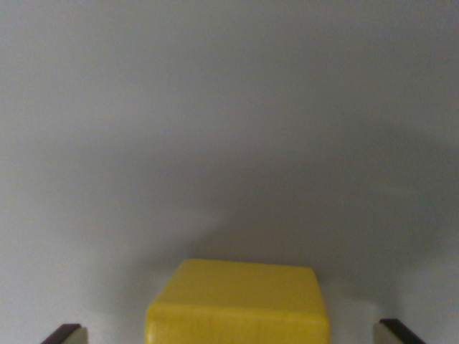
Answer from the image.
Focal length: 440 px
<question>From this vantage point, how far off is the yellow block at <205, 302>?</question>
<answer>Along the camera's viewing axis, the yellow block at <205, 302> is 11.8 cm out.</answer>
